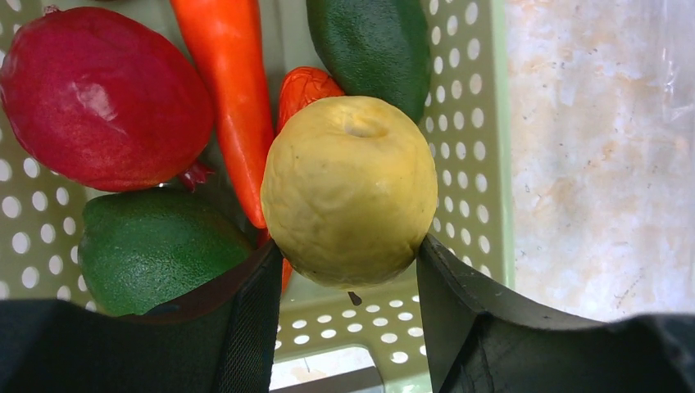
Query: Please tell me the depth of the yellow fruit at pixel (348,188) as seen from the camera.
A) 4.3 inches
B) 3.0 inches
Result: A)
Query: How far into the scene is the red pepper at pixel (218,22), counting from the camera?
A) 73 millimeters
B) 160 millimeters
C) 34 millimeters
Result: B)
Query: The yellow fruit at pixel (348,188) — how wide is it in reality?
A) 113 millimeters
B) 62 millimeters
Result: B)
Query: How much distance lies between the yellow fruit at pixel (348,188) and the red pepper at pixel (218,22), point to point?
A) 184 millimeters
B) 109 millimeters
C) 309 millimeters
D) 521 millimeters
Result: B)
